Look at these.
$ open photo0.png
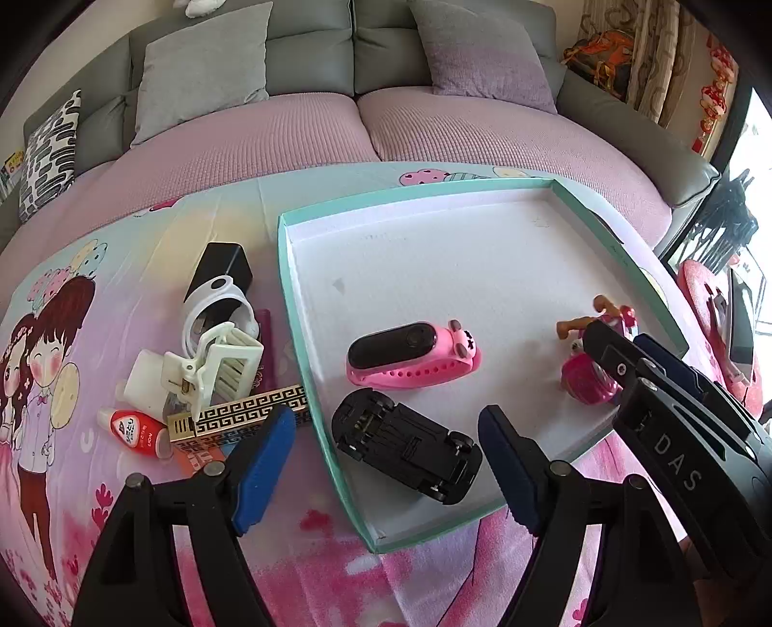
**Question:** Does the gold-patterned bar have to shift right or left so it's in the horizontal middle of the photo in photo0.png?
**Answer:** Right

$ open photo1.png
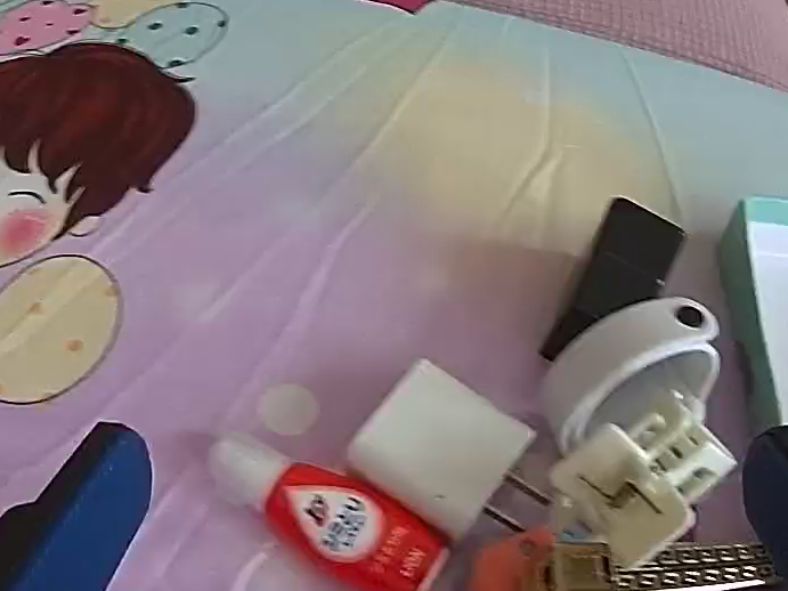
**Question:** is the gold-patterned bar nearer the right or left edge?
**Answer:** Right

